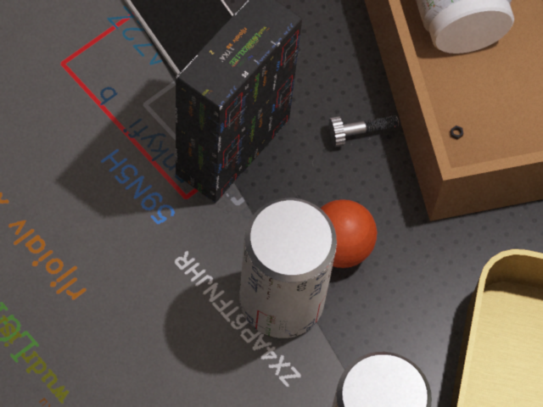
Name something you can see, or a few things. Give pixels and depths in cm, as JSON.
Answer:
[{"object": "bolt", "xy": [357, 127], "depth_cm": 138.6}, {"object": "ball", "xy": [351, 231], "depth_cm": 130.9}]

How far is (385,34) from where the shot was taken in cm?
140.3

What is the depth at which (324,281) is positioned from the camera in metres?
1.251

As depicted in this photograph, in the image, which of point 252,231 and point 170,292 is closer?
point 252,231

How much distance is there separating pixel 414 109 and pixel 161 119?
0.680ft

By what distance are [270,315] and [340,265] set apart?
0.078 m

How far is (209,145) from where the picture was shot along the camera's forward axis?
1286 mm

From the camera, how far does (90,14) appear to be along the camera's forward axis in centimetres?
143.8

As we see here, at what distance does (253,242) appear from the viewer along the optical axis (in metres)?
1.224

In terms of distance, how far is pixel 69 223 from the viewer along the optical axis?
4.451 feet

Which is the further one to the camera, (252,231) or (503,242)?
(503,242)

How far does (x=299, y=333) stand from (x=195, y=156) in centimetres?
15.8

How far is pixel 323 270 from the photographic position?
1.222 metres

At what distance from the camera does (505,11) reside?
1383 millimetres

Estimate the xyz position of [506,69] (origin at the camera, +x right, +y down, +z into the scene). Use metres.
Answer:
(0.196, -0.111, 1.432)

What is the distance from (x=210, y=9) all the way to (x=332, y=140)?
0.154 meters

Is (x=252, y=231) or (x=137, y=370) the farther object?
(x=137, y=370)

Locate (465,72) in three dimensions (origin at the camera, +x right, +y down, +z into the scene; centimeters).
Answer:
(16.1, -10.9, 142.8)
